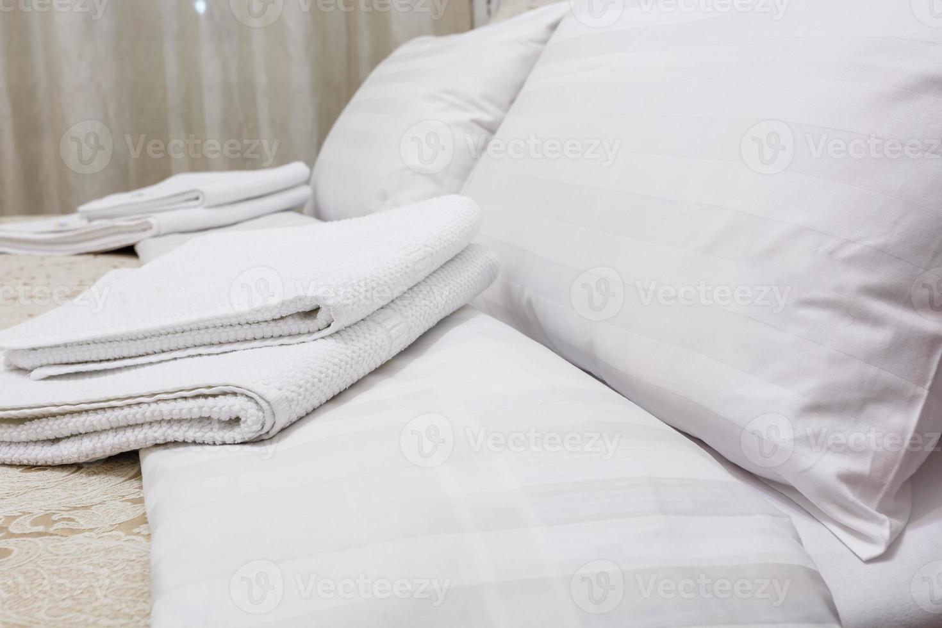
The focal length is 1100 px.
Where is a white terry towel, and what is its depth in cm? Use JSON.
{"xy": [198, 191], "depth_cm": 128.9}
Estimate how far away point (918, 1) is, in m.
0.664
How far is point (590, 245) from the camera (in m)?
0.780
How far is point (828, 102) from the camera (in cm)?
67.5
